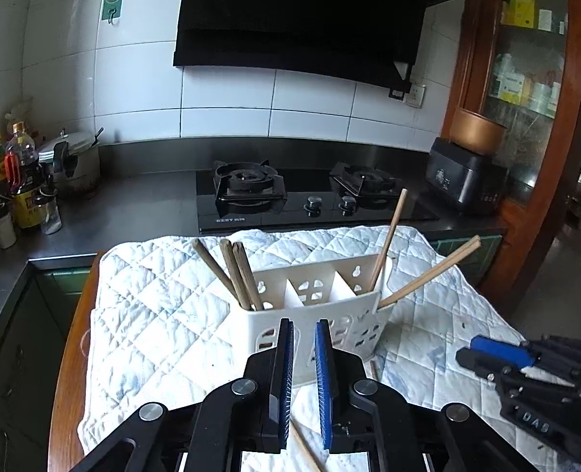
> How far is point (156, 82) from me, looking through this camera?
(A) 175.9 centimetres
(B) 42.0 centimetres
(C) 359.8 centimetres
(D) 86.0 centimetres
D
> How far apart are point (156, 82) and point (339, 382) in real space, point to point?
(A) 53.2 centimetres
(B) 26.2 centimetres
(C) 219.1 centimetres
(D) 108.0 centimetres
D
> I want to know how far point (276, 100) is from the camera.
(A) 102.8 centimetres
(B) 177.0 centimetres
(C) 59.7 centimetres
A
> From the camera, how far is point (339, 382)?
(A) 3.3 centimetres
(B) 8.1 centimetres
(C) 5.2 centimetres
B
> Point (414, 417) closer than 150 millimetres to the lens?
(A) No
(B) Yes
B
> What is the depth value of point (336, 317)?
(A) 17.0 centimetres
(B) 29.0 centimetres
B
